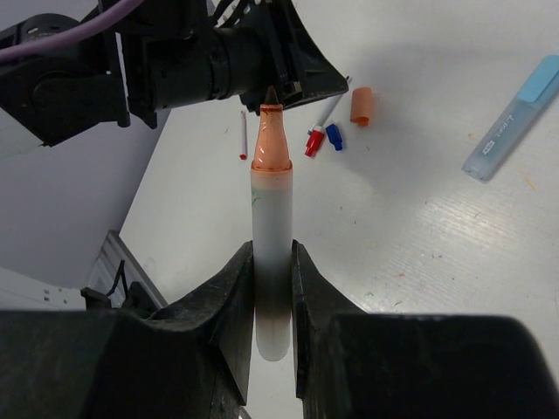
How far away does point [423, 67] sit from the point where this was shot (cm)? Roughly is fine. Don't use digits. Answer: Thirty-seven centimetres
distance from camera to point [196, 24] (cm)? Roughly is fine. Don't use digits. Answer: Twenty-four centimetres
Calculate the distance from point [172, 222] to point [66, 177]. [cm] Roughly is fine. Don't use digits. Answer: Twenty-six centimetres
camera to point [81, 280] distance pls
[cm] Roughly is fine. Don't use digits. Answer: Eighty centimetres
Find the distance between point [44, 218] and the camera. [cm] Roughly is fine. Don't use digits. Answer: Seventy centimetres
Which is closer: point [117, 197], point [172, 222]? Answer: Point [172, 222]
